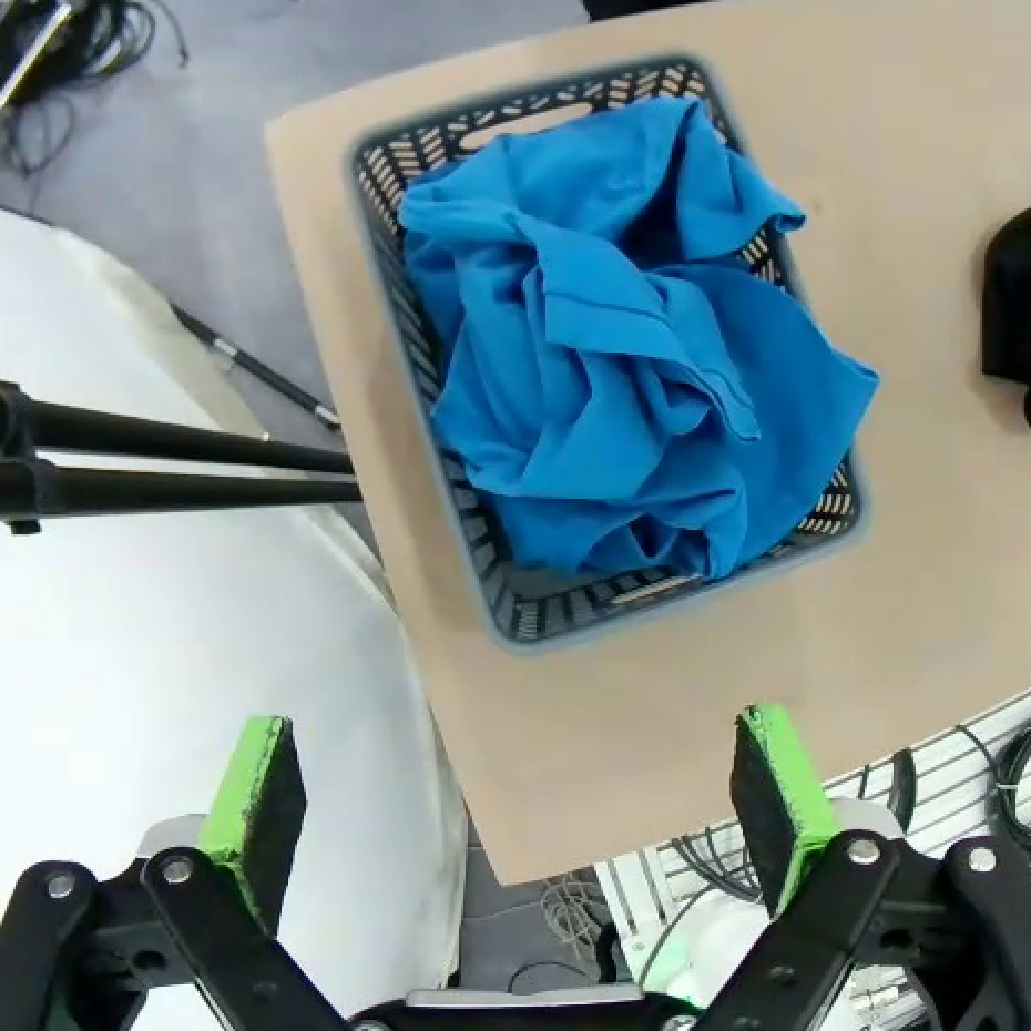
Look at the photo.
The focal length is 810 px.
Test: the blue cloth located at (646, 404) width greater than 8.6cm?
Yes.
What's the z-distance of the blue cloth located at (646, 404) from the camera (centimetres)? Round it. Number only.
38
